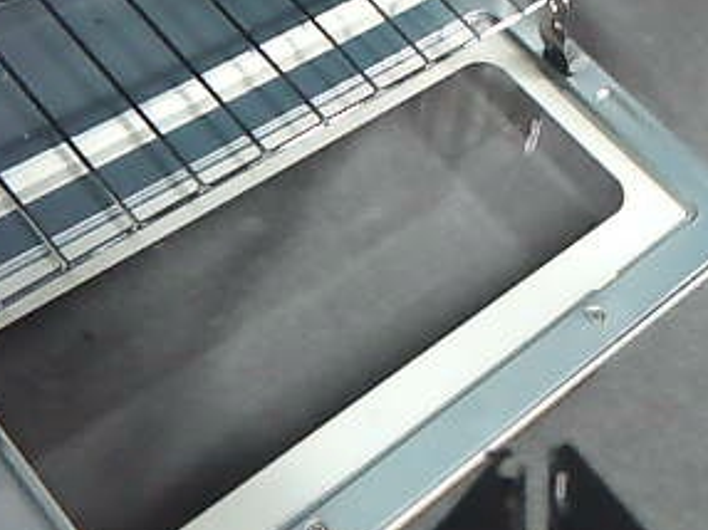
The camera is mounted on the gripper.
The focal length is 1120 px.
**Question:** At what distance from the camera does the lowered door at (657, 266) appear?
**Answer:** I'd say 0.401 metres.

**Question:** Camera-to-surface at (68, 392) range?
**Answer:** The surface at (68, 392) sits about 0.407 metres away.

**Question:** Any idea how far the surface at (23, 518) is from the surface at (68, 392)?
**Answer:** Approximately 0.070 metres.

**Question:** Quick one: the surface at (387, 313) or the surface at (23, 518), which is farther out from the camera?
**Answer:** The surface at (387, 313) is more distant.

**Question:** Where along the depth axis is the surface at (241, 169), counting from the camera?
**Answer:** Its depth is about 0.410 metres.

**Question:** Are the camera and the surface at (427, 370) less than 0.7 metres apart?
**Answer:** yes

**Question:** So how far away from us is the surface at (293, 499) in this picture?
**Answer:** Roughly 0.351 metres from the viewpoint.

